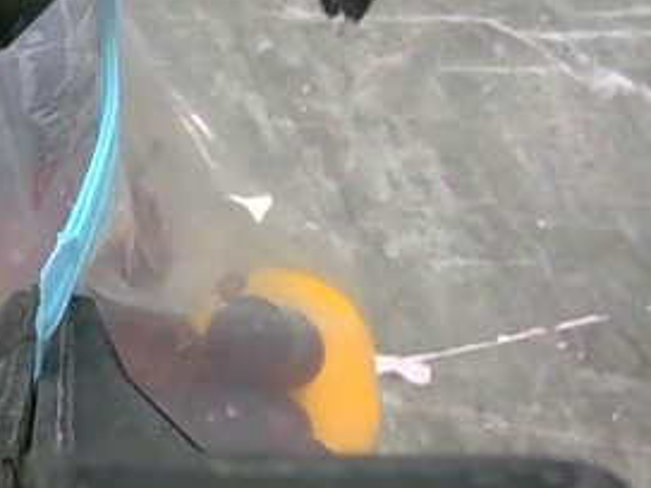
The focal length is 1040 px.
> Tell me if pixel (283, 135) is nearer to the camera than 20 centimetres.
No
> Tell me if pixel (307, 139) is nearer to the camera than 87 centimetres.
Yes
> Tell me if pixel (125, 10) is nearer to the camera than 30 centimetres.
No
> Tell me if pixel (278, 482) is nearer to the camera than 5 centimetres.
Yes
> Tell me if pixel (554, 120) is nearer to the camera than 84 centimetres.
Yes
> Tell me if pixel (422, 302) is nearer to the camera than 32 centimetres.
No
